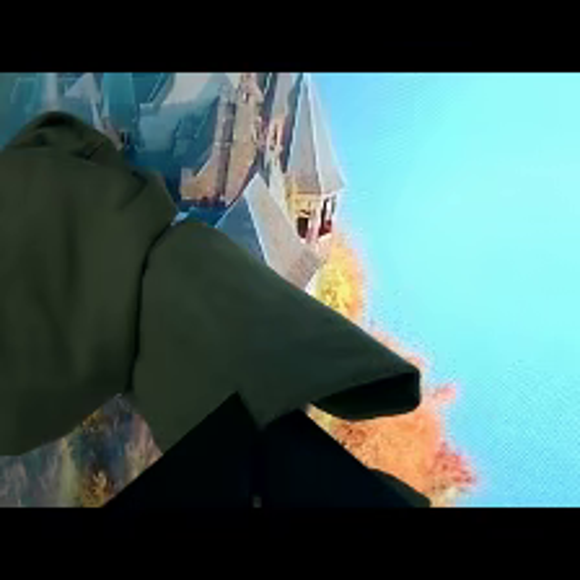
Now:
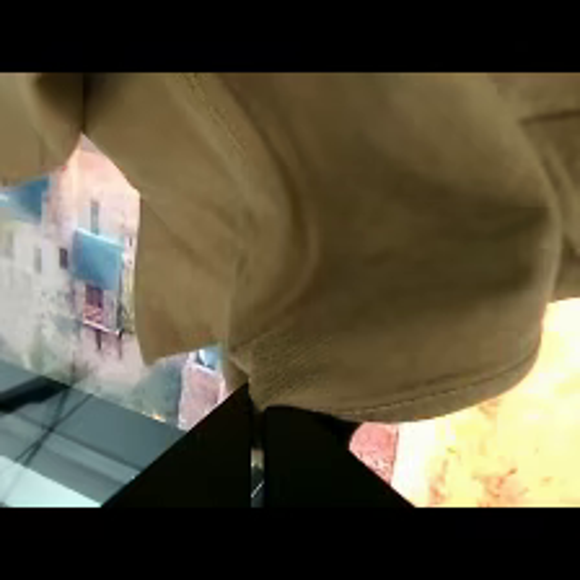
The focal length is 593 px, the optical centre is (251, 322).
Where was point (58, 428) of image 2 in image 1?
out of view
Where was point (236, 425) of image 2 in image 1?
on the gripper
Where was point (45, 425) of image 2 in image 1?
out of view
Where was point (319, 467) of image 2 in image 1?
on the gripper
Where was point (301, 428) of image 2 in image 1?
on the gripper
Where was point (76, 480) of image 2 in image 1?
out of view
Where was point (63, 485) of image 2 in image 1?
out of view
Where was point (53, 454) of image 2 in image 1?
out of view
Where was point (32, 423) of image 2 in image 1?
out of view
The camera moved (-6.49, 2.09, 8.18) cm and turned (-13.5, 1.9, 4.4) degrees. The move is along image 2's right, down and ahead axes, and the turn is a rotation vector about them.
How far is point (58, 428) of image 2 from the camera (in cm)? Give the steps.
In image 1: out of view, so can't triangulate
Depth ≈ 36.7 cm
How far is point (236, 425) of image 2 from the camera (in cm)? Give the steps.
In image 1: it moves with the camera, so can't triangulate
Depth ≈ 16.2 cm
